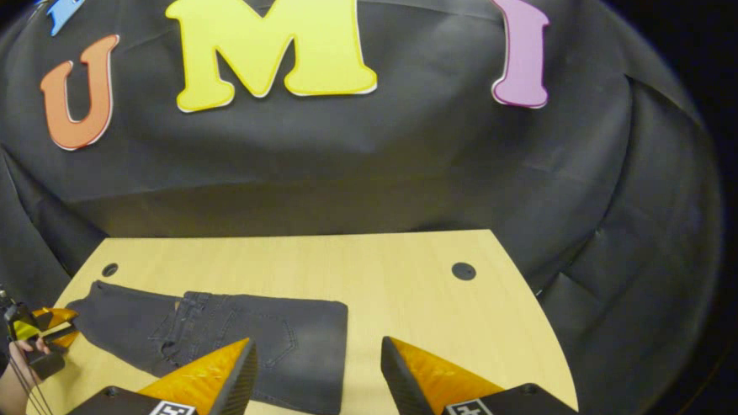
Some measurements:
How far away from the viewer does the spot at pixel (377, 377) sit (cm)? 31.9 centimetres.
Next, the distance between the spot at pixel (377, 377) and the spot at pixel (480, 366). [cm] 16.7 centimetres.
How much distance lies between the spot at pixel (471, 317) and the spot at pixel (399, 359), point to point (cm)? 38.1 centimetres.
Which sits closer to the camera, the spot at pixel (126, 149) or the spot at pixel (480, 366), in this frame? The spot at pixel (480, 366).
How much distance lies between the spot at pixel (126, 149) and the spot at pixel (333, 341), point to point (cm)? 59.3 centimetres.
I'd like to know which is nearer the camera: the spot at pixel (333, 341) or the spot at pixel (471, 317). The spot at pixel (333, 341).
Answer this for the image: the spot at pixel (399, 359) closer to the camera than the spot at pixel (136, 292)? Yes.
